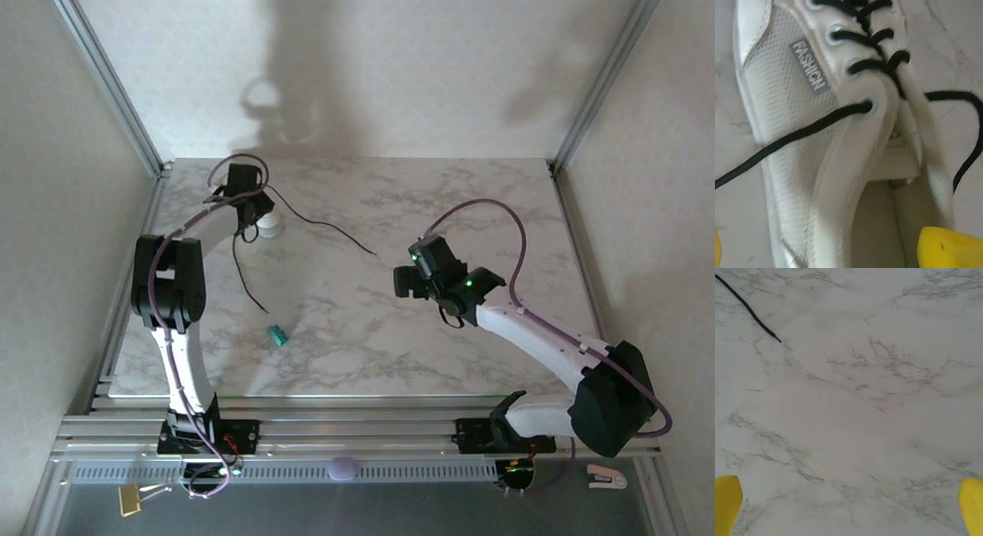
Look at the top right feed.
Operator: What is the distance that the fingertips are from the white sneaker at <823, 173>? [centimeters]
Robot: 2.4
